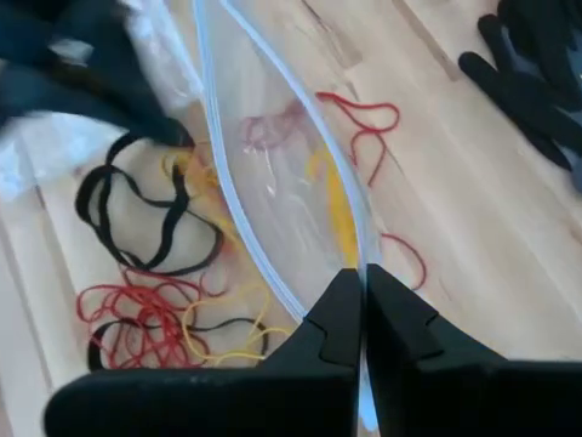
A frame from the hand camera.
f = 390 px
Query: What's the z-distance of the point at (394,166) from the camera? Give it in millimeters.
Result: 335 mm
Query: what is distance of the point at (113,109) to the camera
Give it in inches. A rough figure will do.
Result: 9 in
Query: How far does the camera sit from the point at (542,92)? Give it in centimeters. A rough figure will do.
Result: 31 cm
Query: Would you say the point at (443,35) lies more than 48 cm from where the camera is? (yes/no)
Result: no
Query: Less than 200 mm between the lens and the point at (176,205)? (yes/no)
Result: no
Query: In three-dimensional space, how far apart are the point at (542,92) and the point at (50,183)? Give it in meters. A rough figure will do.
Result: 0.46 m
